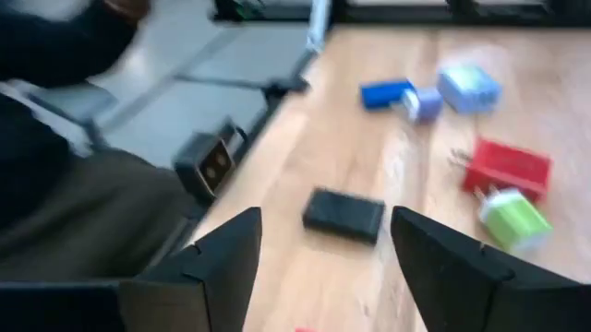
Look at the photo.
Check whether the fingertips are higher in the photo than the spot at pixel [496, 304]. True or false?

true

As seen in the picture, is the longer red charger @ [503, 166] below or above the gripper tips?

above

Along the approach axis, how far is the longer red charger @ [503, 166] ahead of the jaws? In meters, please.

0.130m

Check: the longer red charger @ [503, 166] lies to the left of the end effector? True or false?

false

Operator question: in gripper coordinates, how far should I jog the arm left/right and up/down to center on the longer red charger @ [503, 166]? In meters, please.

right 0.157m; down 0.029m

